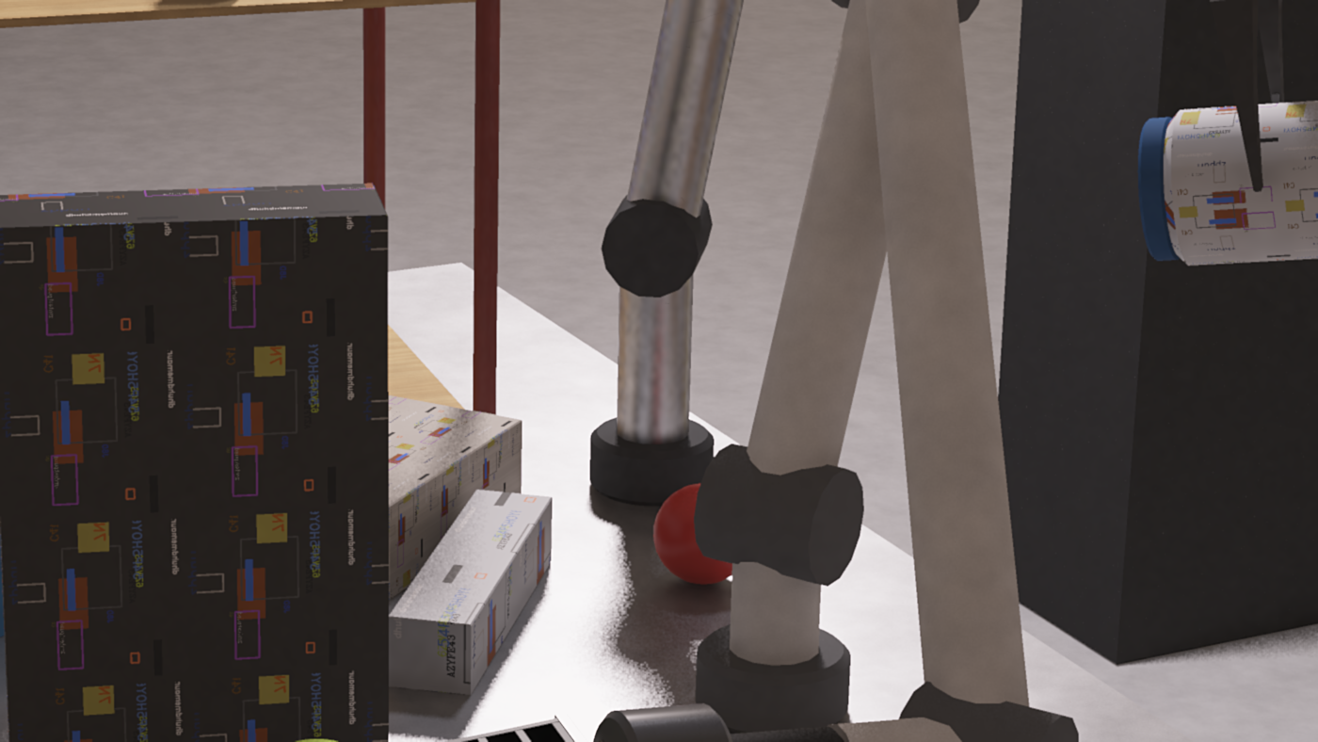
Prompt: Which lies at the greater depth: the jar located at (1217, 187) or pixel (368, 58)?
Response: pixel (368, 58)

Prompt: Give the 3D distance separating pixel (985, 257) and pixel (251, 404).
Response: 12 feet

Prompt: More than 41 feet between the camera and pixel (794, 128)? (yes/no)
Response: no

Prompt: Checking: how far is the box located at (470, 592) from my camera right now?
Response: 6 feet

